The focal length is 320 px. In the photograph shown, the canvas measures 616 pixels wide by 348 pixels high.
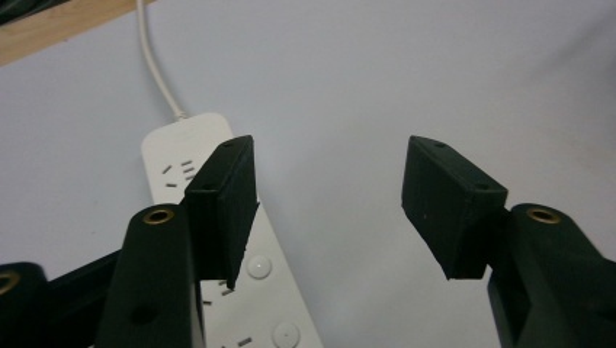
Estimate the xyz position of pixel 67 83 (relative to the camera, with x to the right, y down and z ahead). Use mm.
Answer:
(-239, -91, 311)

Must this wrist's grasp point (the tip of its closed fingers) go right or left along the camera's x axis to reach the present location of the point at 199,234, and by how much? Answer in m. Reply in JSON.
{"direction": "left", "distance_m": 0.032}

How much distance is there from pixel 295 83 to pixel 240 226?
0.808 feet

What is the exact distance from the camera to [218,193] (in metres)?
0.08

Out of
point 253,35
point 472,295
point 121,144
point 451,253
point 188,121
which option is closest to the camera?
point 451,253

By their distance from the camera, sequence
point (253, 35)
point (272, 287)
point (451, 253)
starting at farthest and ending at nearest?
point (253, 35)
point (272, 287)
point (451, 253)

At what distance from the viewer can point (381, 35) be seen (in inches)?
13.64

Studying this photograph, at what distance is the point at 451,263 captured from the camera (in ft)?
0.27

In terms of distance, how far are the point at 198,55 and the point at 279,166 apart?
0.16 metres

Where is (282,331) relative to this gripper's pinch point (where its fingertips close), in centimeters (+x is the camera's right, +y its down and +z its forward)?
(-1.9, 9.5, 7.2)

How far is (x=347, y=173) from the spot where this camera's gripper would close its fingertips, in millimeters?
158

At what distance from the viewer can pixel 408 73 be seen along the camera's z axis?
318 millimetres

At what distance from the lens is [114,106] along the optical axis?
29.5 centimetres

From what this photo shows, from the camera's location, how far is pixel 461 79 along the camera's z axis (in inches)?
12.39

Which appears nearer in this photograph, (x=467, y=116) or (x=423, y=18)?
(x=467, y=116)

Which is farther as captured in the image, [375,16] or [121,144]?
[375,16]

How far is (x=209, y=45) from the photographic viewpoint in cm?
33.8

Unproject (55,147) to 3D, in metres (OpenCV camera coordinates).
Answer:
(-0.221, -0.024, 0.274)

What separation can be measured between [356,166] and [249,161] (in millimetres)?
177

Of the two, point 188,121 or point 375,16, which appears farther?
point 375,16

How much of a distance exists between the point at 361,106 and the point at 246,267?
0.18 m

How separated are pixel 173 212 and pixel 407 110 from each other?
0.859 feet

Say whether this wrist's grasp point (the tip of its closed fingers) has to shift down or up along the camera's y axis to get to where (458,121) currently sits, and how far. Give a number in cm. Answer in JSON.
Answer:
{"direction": "up", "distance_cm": 4.4}

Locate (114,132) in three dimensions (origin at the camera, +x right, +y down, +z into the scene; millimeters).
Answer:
(-174, -37, 281)

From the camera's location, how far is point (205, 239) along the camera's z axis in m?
0.08

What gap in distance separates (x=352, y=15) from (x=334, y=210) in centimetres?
24.4

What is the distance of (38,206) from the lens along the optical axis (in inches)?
9.73
